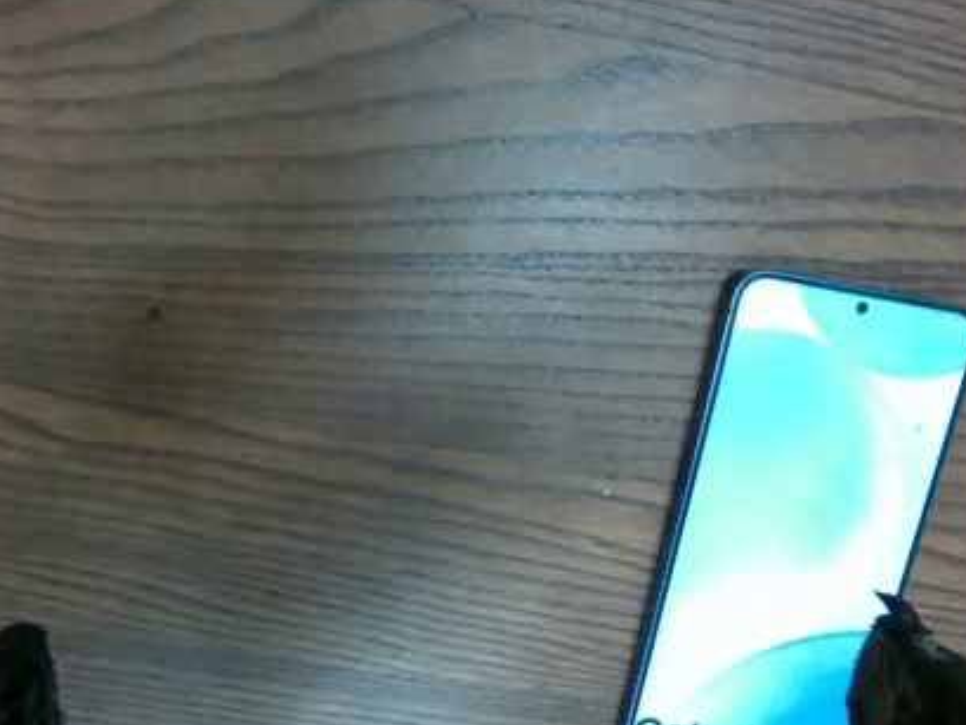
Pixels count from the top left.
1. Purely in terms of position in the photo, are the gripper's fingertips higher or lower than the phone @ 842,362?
lower
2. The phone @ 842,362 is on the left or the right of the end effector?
right
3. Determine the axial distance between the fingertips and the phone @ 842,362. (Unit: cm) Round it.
13
